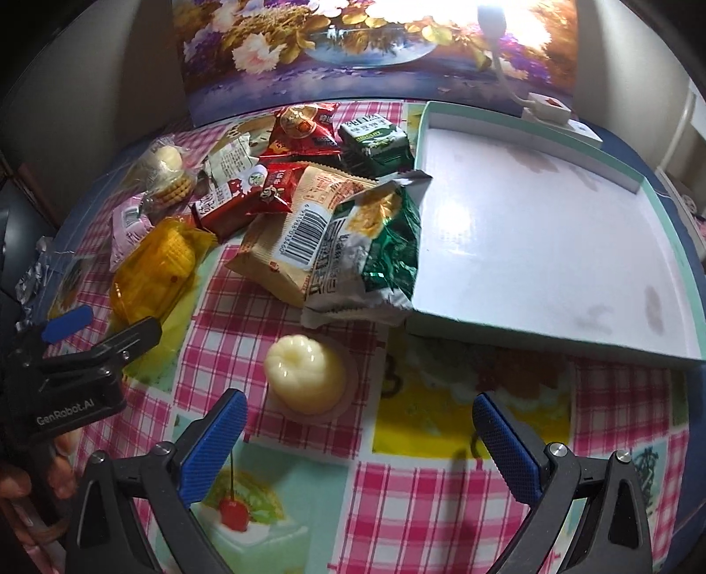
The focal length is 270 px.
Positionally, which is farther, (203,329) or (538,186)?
(538,186)

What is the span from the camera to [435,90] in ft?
0.827

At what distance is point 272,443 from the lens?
12.5cm

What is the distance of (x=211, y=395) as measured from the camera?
14.0cm

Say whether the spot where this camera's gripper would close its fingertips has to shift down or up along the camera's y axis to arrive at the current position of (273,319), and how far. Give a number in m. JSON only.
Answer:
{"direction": "up", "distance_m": 0.031}

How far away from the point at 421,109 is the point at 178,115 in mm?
541

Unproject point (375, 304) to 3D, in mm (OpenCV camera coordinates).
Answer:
(7, -2, 102)

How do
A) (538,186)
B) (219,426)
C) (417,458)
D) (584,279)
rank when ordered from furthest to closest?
(538,186) → (584,279) → (417,458) → (219,426)

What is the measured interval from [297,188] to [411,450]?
0.160 m

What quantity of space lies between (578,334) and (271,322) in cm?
19.2

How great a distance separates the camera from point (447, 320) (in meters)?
0.113

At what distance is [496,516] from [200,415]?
175mm

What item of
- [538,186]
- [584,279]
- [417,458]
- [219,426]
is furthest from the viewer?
[538,186]

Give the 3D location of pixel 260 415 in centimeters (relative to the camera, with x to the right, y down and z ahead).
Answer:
(-5.3, 5.7, 13.3)

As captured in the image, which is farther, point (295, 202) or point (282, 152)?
point (282, 152)

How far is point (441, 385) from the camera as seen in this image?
13.1 centimetres

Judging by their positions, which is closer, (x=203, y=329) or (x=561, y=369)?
(x=561, y=369)

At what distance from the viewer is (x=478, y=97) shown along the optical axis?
243mm

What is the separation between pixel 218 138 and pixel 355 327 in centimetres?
34.2

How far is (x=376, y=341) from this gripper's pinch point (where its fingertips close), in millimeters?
27

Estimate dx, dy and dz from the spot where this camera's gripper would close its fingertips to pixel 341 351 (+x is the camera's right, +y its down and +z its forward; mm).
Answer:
(-10, -15, 14)

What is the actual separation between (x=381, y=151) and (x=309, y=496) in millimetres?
234

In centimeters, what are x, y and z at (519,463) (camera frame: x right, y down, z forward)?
(5.1, 4.8, 6.4)

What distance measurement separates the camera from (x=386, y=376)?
13.6 centimetres

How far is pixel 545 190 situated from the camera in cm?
17.8

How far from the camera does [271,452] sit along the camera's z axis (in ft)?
0.403

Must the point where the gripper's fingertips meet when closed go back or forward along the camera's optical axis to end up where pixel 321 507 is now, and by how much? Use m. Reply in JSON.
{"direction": "back", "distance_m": 0.021}
